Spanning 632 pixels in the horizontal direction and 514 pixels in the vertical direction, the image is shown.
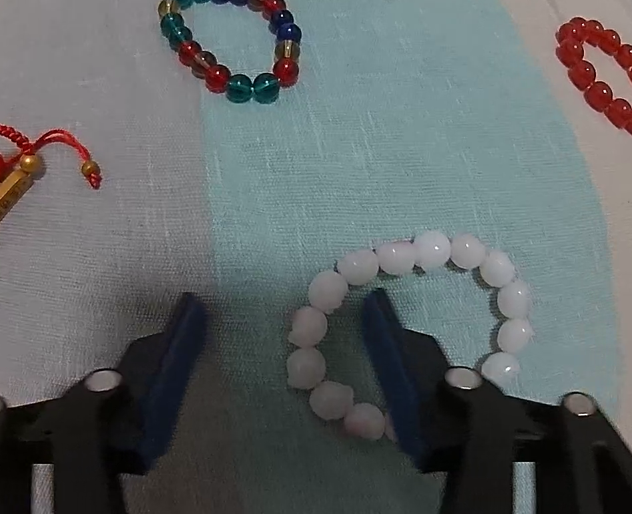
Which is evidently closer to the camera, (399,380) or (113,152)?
(399,380)

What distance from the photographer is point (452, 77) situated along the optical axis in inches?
5.89

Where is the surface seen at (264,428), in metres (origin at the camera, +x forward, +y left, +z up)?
(0.113, 0.014, -0.051)

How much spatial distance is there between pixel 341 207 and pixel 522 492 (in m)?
0.12

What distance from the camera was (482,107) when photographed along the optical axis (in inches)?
5.79

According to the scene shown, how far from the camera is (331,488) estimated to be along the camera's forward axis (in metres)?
0.11

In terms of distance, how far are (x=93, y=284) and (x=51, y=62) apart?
4.08 inches

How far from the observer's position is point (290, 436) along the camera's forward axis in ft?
0.37

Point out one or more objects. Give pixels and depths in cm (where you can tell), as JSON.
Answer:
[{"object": "white bead bracelet", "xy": [410, 329]}, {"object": "striped cloth", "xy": [420, 34], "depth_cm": 15.5}, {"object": "red bead bracelet", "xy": [610, 74]}]

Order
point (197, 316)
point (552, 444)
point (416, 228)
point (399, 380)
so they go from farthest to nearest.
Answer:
point (416, 228) → point (197, 316) → point (399, 380) → point (552, 444)

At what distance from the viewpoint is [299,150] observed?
5.32 inches

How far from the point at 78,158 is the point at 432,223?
12.5 centimetres

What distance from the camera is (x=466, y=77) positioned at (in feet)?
0.49

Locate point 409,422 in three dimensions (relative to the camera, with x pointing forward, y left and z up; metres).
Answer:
(0.078, -0.019, -0.034)

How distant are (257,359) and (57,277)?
70 mm

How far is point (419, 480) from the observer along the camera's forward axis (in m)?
0.11

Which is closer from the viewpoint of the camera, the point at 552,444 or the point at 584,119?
the point at 552,444

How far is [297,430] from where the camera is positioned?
0.374ft
